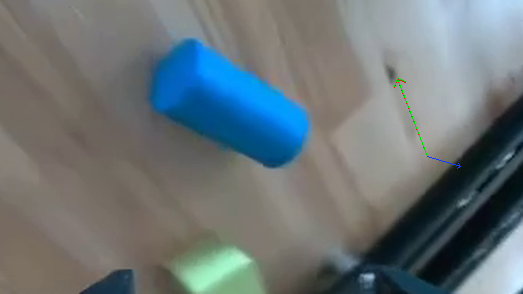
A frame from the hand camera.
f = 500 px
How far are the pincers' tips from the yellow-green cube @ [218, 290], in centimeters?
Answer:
11.7 centimetres
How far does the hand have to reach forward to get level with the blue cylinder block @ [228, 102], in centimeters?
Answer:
9.6 centimetres
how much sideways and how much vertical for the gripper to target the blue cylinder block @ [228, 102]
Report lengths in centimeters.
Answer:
0.4 centimetres to the left and 2.4 centimetres up
